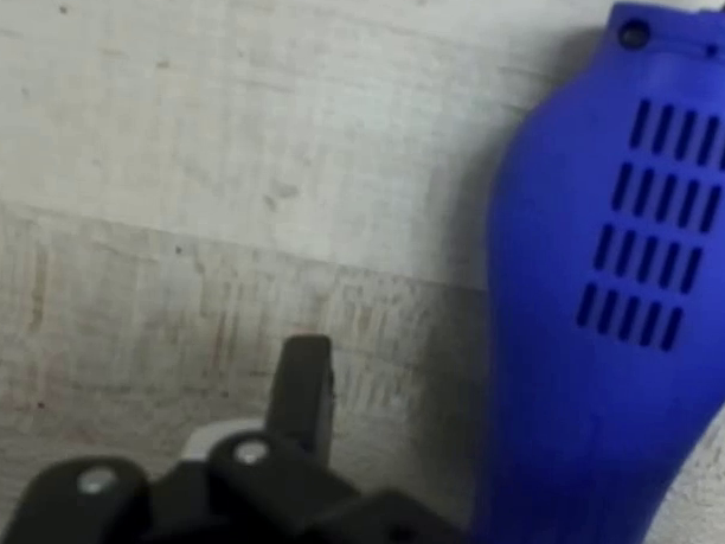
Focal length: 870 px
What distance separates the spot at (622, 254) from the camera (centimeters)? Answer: About 13.9 centimeters
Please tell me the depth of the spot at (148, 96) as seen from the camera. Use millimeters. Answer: About 161 millimeters
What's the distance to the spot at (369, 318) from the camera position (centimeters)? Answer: About 17.5 centimeters
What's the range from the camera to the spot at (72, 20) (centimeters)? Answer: About 15.7 centimeters
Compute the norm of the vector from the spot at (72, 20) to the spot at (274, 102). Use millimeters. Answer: About 37 millimeters
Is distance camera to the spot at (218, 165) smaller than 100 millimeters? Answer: No
